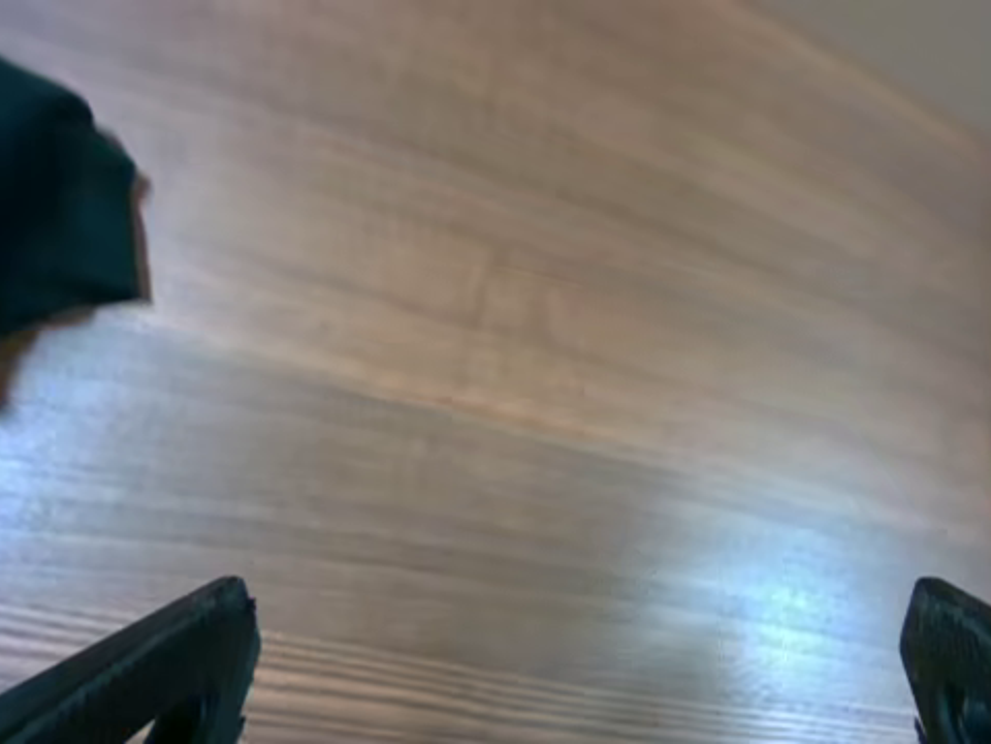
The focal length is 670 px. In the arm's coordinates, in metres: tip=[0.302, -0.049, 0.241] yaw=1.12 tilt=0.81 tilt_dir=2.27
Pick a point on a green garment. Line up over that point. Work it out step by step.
Green garment: at (27, 207)
Where the gripper would land: (366, 570)
Error right in the picture ≈ -0.150 m
Error up in the picture ≈ 0.140 m
Picture right, in the arm's axes = (cos(yaw), sin(yaw)) = (cos(1.12), sin(1.12)) = (0.436, 0.900)
Picture up, in the arm's axes = (-sin(yaw), cos(yaw)) = (-0.900, 0.436)
Move = error right * picture right + error up * picture up = -0.150 * (0.436, 0.900) + 0.140 * (-0.900, 0.436) = (-0.191, -0.074) m
Goal = tip + move = (0.302, -0.049) + (-0.191, -0.074) = (0.111, -0.123) m
Distance to move = sqrt((-0.191)^2 + (-0.074)^2) = 0.205 m
Lined up to begin with (within 0.02 m)? 0.205 >= 0.02, so no
